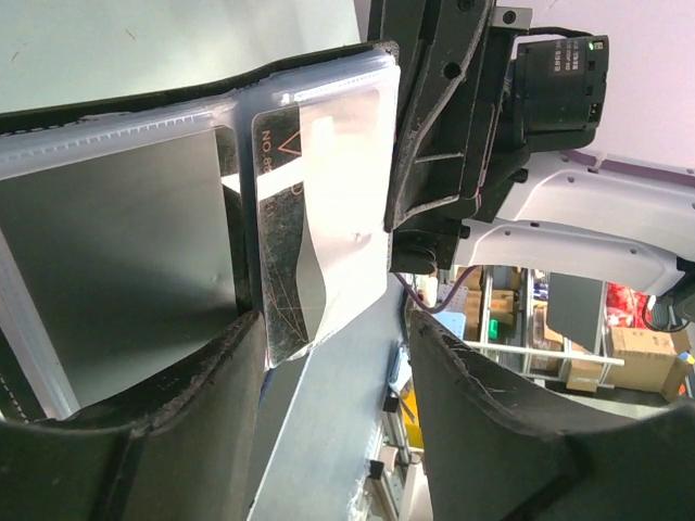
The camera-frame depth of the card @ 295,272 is 156 mm.
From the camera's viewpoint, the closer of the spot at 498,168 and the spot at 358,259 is the spot at 358,259.
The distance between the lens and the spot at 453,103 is 236 mm.
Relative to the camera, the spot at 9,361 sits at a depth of 102 mm.
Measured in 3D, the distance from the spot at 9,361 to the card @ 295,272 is 82 mm.
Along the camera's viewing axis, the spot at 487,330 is 4600 mm out.
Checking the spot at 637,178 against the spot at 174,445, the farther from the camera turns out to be the spot at 637,178.
